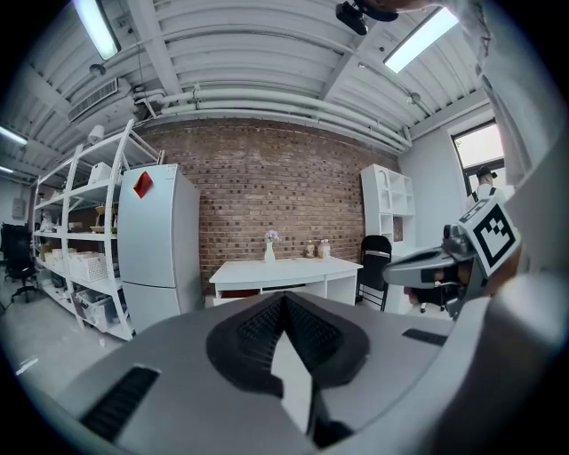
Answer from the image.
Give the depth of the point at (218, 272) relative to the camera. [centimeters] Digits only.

96.0

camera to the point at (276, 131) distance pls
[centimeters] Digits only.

154.8

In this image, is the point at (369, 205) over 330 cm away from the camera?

No.

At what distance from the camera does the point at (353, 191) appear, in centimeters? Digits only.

175.8

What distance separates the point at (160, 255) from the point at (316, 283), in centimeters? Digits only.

125.2

